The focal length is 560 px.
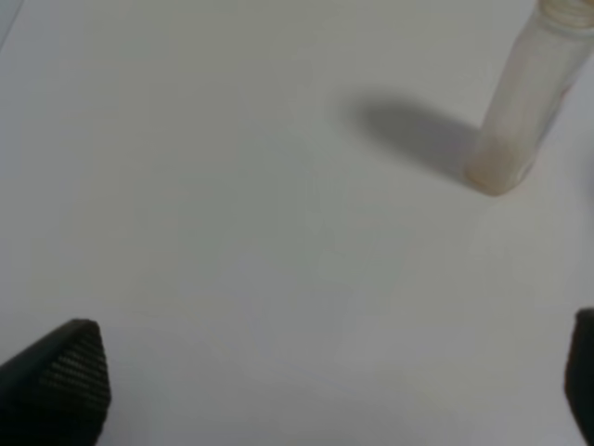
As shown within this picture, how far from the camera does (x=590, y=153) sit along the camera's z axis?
0.419 metres

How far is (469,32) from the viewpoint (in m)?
0.522

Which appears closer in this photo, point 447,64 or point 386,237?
point 386,237

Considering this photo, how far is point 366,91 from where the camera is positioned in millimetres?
464

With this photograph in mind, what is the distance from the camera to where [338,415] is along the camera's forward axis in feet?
0.950

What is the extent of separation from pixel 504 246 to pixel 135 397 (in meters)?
0.238

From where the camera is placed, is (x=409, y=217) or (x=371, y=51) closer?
(x=409, y=217)

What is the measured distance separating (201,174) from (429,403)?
0.703 ft

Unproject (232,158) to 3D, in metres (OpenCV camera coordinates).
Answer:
(-0.046, -0.045, 0.411)

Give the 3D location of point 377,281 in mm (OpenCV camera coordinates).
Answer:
(49, 37, 343)

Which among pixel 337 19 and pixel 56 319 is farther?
pixel 337 19

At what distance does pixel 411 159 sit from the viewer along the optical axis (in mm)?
413

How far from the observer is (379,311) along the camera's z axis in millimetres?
329

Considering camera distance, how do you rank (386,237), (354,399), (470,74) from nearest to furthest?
(354,399)
(386,237)
(470,74)

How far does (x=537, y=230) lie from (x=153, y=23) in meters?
0.377

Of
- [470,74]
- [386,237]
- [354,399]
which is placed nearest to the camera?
[354,399]

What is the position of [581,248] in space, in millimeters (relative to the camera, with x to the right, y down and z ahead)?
(181, 18, 362)

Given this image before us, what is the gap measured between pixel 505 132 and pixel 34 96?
0.356 m

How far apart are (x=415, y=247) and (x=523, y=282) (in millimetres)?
67

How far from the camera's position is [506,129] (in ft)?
1.175

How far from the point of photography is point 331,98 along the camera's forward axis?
458mm

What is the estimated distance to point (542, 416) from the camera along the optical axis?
29.1cm

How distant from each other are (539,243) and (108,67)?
36.5 cm
